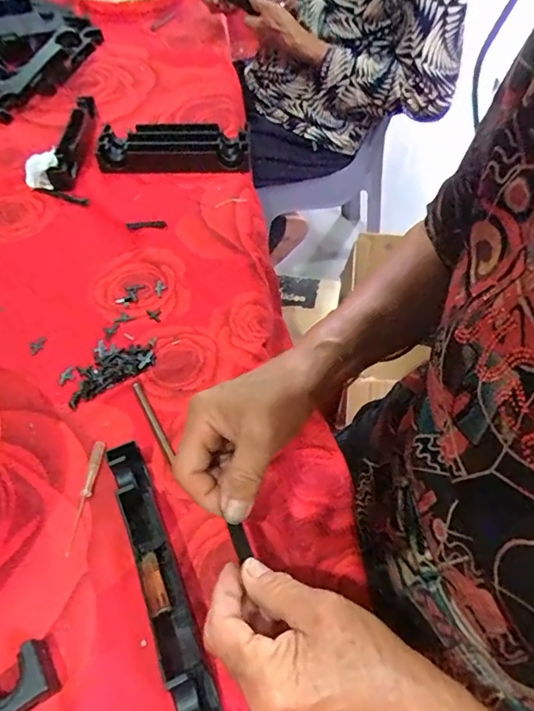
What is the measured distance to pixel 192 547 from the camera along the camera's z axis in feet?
1.107

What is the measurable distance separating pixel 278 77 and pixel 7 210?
0.517 metres

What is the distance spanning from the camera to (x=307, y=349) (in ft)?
1.061

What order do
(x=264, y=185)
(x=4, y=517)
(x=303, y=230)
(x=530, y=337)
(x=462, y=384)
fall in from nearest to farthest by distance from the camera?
(x=530, y=337)
(x=462, y=384)
(x=4, y=517)
(x=264, y=185)
(x=303, y=230)

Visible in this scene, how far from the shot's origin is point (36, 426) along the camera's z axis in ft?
1.347

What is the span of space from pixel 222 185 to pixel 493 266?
42.9cm

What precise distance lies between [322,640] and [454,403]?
0.137m

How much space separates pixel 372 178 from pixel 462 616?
89.2cm

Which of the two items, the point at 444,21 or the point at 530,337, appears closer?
the point at 530,337

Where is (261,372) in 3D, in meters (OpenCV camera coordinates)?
(-0.004, 0.011, 0.309)

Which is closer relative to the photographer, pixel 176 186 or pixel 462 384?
pixel 462 384

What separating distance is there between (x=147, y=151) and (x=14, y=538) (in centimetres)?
49.0

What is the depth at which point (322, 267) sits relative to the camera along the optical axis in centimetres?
125.9

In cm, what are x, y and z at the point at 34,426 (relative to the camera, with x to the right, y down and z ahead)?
(-19.6, 6.0, 41.0)

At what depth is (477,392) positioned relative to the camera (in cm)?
24.9

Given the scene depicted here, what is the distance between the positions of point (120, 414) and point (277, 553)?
0.175 m

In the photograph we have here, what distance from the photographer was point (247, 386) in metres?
0.299

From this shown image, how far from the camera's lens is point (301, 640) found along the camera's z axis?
229 millimetres

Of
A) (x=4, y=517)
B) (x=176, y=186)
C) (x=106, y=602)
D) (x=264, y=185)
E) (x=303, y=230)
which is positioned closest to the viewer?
(x=106, y=602)

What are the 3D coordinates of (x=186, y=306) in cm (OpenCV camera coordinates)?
(-8.0, -4.9, 48.7)

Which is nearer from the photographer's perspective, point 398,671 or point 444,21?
point 398,671

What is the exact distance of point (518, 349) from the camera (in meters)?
0.222

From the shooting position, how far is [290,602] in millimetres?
245
